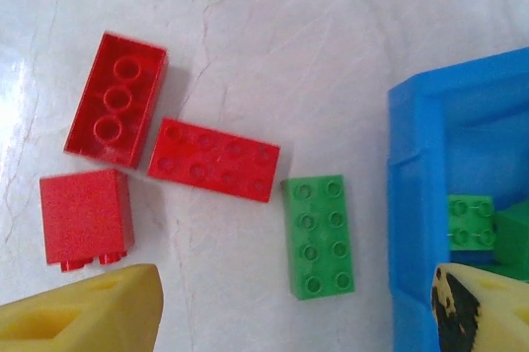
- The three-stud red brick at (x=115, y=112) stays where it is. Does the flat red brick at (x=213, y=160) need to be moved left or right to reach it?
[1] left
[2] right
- 1
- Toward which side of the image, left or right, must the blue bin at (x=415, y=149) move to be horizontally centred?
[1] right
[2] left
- 2
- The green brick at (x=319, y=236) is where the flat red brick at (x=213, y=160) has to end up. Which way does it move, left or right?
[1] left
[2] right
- 2
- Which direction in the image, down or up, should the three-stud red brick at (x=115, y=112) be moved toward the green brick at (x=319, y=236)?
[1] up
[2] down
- 2
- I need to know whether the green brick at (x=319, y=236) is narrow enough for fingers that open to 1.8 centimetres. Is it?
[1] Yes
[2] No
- 2
